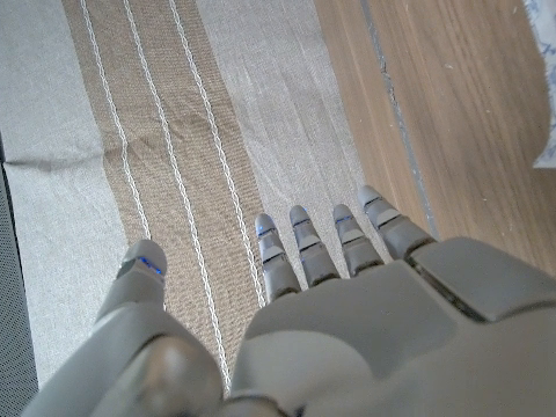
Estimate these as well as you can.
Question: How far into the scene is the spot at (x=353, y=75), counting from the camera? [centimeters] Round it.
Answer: 40 cm

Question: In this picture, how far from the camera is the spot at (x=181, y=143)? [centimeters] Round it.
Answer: 60 cm

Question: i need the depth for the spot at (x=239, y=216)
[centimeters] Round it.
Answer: 56 cm

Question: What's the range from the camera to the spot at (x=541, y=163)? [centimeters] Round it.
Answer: 9 cm

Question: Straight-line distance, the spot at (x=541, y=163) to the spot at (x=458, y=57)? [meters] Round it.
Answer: 0.09 m

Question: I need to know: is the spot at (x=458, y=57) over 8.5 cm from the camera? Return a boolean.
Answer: true

